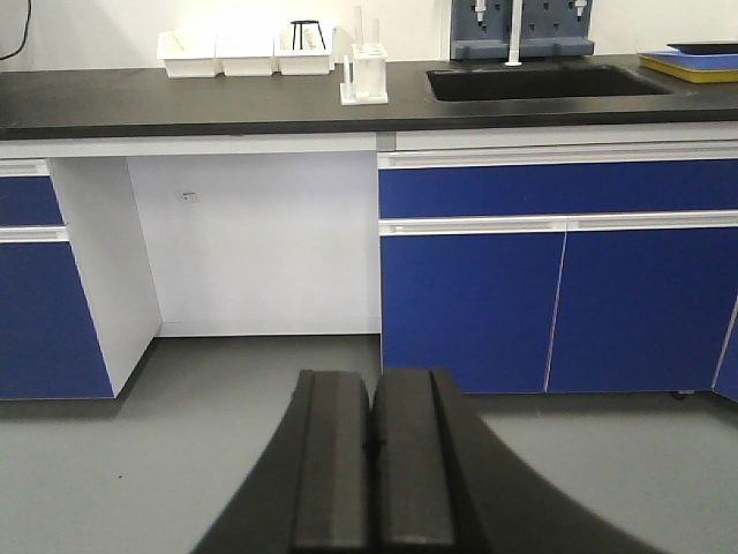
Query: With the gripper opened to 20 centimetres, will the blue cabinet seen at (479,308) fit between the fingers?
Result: no
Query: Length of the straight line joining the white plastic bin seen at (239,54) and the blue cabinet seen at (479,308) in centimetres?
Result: 92.5 centimetres
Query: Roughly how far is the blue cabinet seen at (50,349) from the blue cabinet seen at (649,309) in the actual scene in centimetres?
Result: 136.4 centimetres
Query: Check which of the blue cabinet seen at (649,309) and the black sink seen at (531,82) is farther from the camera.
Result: the black sink
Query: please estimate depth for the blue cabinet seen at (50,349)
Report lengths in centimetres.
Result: 134.6 centimetres
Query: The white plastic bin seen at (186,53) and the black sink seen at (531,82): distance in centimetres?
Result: 93.2 centimetres
